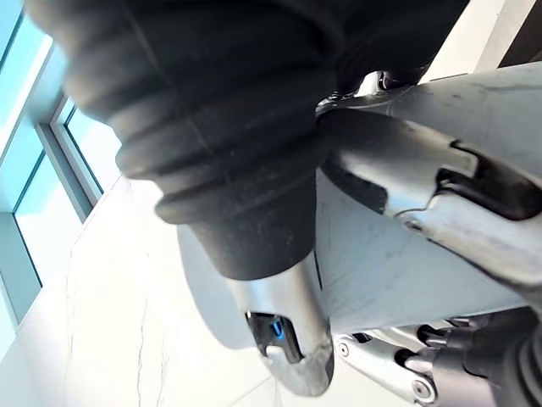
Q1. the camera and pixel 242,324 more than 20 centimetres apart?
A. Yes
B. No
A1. B

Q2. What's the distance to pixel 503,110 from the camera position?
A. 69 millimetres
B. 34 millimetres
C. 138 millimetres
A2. A

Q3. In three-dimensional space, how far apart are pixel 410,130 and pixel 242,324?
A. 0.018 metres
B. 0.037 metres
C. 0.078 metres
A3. C

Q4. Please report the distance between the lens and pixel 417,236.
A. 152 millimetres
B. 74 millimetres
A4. B

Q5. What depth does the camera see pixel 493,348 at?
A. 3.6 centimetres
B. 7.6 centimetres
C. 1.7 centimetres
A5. B

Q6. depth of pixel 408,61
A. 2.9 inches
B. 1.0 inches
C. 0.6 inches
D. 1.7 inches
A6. A

